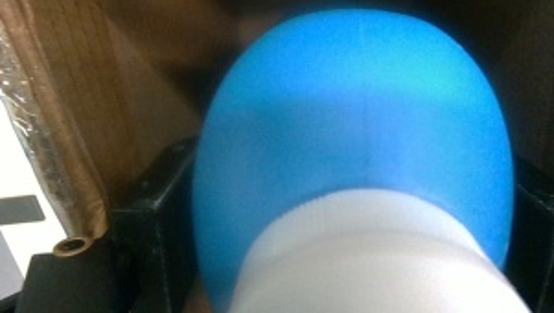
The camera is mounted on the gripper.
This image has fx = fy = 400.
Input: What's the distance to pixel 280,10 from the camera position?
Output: roughly 20.0 centimetres
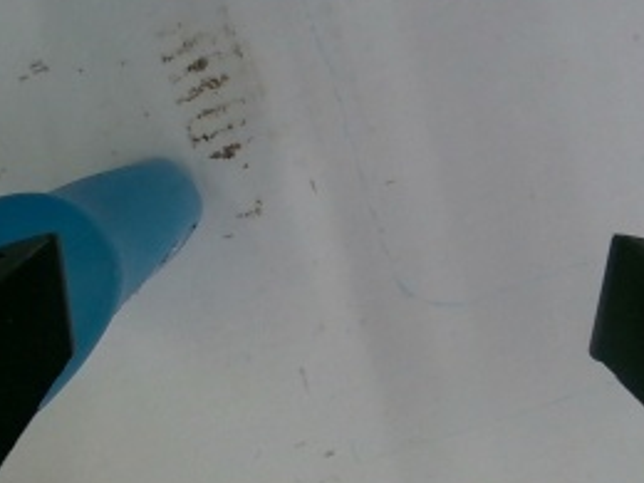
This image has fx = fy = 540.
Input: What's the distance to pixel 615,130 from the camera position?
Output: roughly 28.2 centimetres
